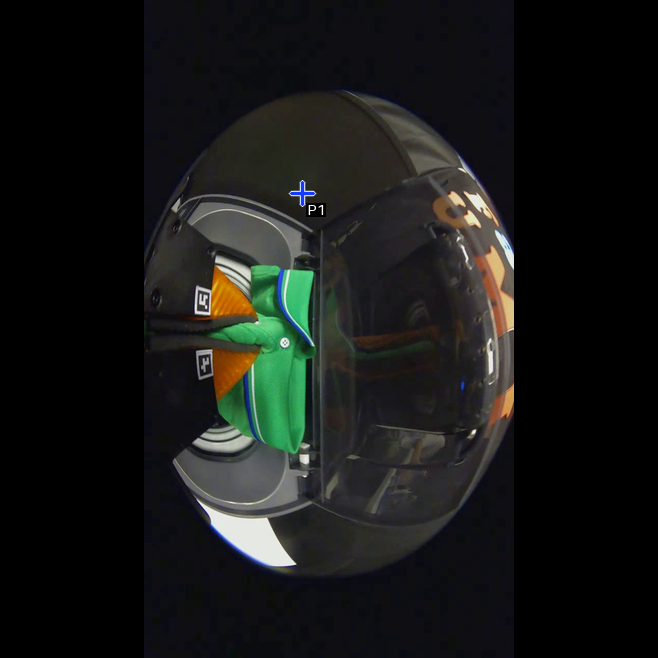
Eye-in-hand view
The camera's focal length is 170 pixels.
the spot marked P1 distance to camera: 22.0 centimeters
